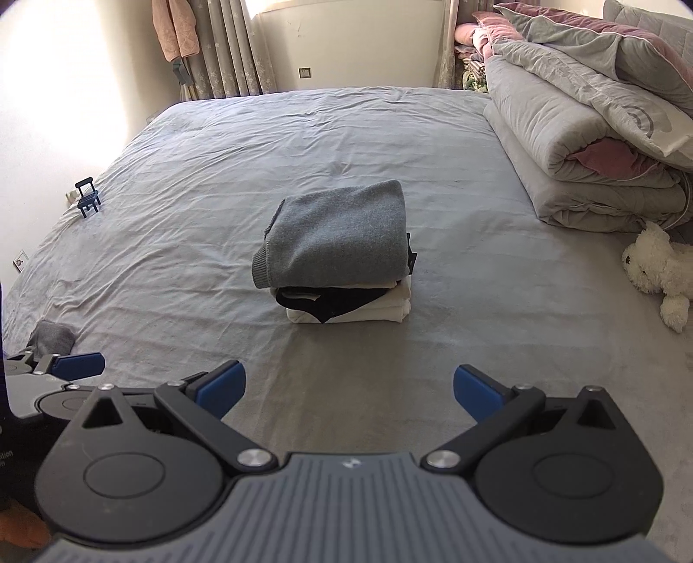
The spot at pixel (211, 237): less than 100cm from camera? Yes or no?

yes

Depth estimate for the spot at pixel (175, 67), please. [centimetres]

166.0cm

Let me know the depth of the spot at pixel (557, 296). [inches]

17.9in

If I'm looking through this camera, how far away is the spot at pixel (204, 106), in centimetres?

122.5cm

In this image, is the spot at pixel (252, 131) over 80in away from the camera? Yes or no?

no

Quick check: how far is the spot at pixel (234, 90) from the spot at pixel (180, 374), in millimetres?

2303mm

